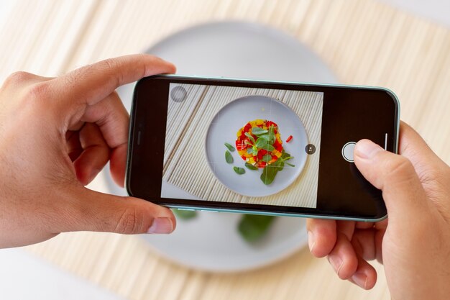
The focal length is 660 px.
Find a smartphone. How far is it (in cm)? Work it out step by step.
Location: (257, 146)
Endpoints: (130, 142), (395, 150)
Apparent size = sqrt((395 - 130)**2 + (150 - 142)**2) = 265 px
Physical size ~ 14.9 cm
Depth = focal length * physical size / apparent size = 660 * 14.9 / 265 = 37.1 cm
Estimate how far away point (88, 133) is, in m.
0.401
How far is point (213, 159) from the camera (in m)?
0.371
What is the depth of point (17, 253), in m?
0.455
